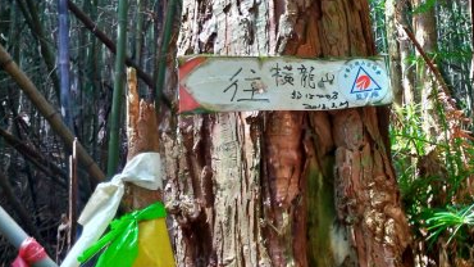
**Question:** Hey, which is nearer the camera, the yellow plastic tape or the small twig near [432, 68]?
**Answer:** The yellow plastic tape.

